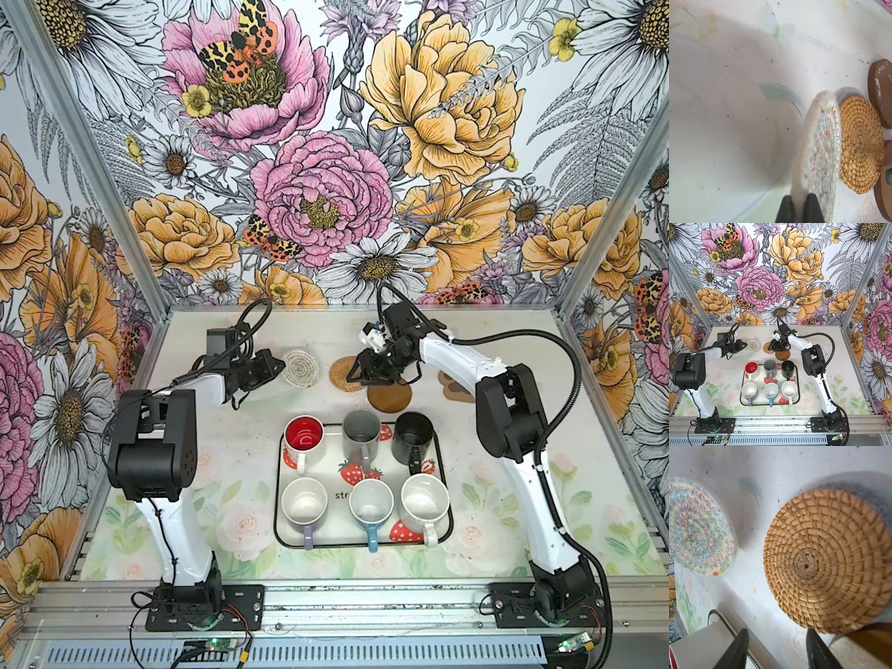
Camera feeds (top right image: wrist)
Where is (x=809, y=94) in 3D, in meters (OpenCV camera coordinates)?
(0.032, -0.018, 0.219)

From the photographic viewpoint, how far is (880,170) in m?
0.264

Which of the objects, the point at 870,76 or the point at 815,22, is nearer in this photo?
the point at 815,22

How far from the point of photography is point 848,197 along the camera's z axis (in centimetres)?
23.9

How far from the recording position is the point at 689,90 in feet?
0.483

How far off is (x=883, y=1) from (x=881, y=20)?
0.347ft

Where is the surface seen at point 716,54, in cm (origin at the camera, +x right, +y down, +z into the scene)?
(-4.9, -4.2, 16.1)

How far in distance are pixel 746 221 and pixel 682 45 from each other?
128 millimetres

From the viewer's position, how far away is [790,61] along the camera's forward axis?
0.207 m

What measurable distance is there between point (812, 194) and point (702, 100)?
0.100m

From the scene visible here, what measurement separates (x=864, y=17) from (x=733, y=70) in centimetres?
26.2

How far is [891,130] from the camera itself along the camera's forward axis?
0.330 m

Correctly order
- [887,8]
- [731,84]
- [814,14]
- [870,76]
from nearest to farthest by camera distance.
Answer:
[731,84]
[814,14]
[870,76]
[887,8]

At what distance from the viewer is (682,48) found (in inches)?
5.79

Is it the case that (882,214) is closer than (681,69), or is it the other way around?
(681,69)

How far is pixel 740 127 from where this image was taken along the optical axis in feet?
0.546

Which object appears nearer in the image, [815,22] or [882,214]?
[815,22]

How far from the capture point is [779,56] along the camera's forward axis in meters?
0.199

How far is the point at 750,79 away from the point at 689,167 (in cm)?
7.6

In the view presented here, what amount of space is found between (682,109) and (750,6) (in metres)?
0.105

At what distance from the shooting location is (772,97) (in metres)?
0.189

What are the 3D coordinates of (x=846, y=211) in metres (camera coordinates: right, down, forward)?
(0.076, 0.105, 0.235)

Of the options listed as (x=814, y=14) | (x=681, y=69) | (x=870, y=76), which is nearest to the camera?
(x=681, y=69)
